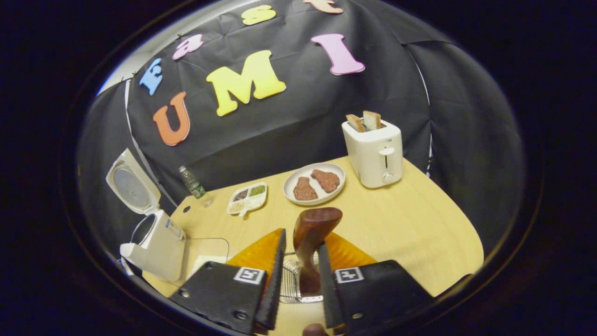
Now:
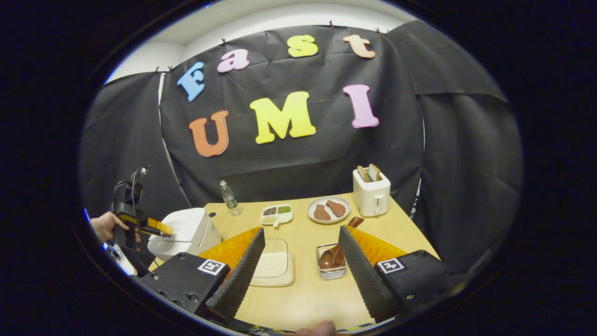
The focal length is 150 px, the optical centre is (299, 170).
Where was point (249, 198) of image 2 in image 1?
[225, 183]
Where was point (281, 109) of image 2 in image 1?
[240, 73]
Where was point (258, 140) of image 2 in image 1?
[220, 112]
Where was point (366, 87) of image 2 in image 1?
[340, 36]
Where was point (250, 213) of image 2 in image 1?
[220, 202]
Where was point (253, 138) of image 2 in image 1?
[215, 111]
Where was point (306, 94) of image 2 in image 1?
[267, 52]
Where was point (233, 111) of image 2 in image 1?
[191, 90]
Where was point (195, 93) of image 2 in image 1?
[155, 86]
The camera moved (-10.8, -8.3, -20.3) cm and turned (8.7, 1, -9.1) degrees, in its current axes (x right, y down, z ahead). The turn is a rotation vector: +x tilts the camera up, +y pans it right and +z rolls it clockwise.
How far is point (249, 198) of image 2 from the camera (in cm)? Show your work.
Match in image 1: (225, 183)
Lens distortion: too large to triangulate
Depth by eye ~ 93.9 cm
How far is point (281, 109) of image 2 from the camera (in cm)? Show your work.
Match in image 1: (240, 73)
Lens distortion: too large to triangulate
Depth by eye ~ 81.7 cm
